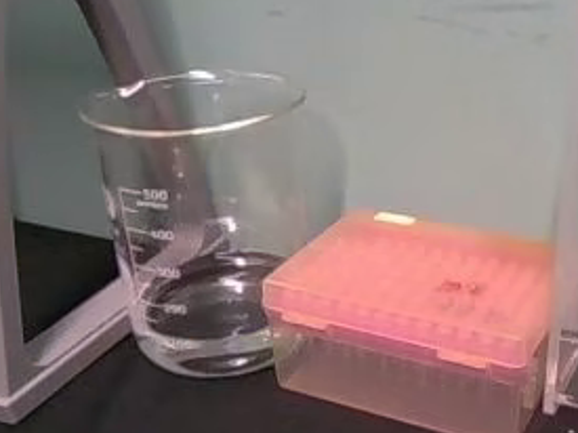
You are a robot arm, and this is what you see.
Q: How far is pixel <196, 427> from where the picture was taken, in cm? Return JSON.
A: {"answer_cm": 34.9}
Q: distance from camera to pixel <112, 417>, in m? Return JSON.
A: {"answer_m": 0.362}
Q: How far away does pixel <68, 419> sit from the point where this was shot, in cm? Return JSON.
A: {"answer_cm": 36.3}
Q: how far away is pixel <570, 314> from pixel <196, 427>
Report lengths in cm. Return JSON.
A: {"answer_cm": 16.5}
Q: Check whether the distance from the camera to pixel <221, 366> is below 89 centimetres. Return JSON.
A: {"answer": true}
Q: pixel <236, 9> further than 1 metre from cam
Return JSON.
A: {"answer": false}
